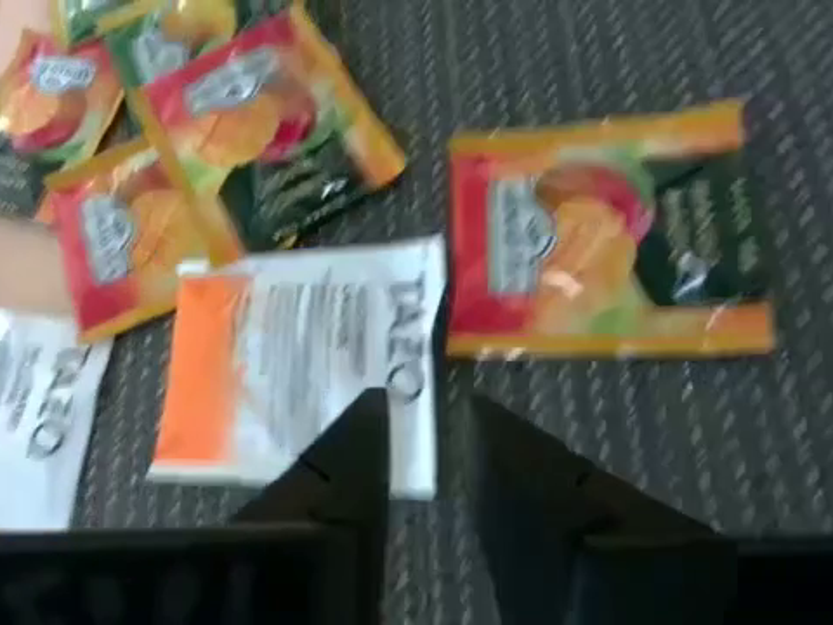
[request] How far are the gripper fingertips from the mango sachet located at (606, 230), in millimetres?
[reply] Something like 76 mm.
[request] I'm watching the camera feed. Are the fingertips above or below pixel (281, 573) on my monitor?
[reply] In the camera image, the fingertips are above pixel (281, 573).
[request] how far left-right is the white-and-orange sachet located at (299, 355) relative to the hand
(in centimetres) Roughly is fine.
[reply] Roughly 3 cm left.
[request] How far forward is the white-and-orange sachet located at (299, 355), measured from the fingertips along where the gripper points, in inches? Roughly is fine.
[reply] That'd be 2 in.
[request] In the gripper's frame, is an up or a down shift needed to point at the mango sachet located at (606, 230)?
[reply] The gripper should go up.
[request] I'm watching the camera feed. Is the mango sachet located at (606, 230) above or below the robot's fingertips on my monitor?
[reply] The mango sachet located at (606, 230) appears above the robot's fingertips in the image.
